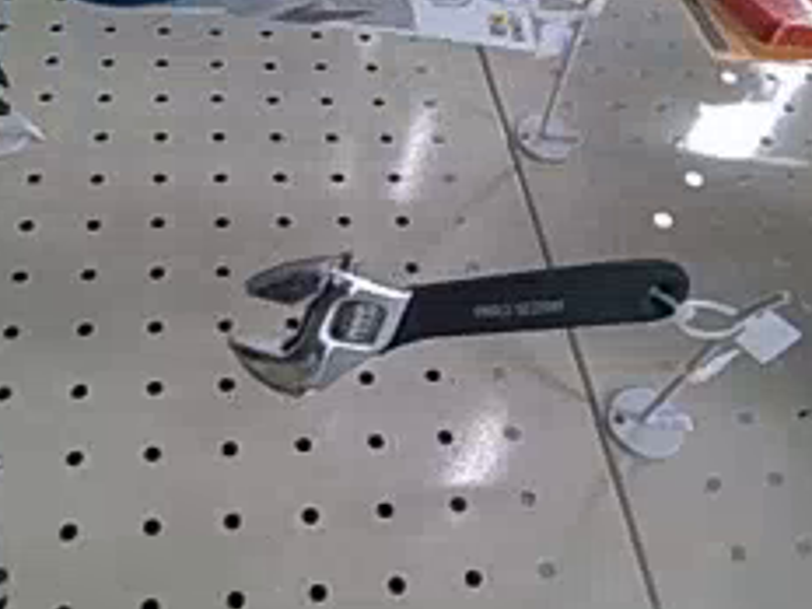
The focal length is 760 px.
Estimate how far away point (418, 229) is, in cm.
36.8
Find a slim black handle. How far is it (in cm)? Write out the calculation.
Pixel: (596, 295)
Edges: (408, 314), (686, 286)
Size in pixels = √((686 − 408)² + (314 − 286)²) = 279 px
Physical size ≈ 9.0 cm
Depth = focal length × physical size / size in pixels = 760 × 9.0 / 279 = 24.5 cm
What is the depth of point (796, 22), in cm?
33.3
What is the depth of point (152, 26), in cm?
42.6
